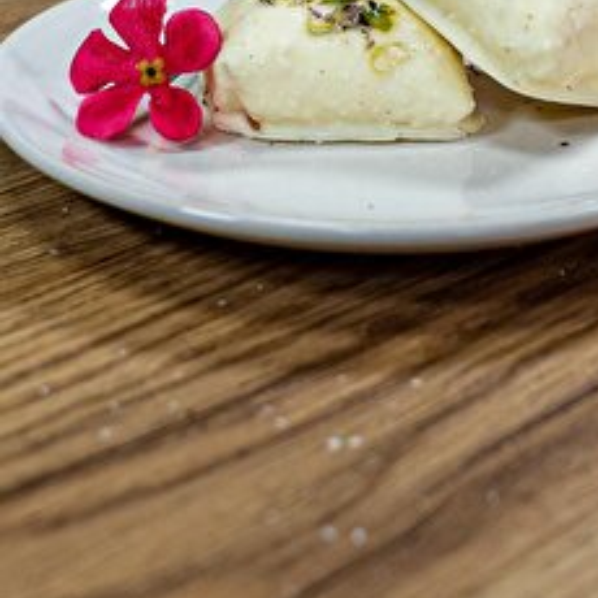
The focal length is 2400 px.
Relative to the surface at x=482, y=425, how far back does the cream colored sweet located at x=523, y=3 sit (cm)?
about 7.6 cm

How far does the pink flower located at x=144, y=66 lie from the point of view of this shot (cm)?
about 56.6 cm

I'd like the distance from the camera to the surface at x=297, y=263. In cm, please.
about 53.3 cm

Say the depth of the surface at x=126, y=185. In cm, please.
about 52.5 cm

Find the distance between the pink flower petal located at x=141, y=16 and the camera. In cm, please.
about 57.8 cm

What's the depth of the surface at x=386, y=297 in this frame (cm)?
about 52.1 cm

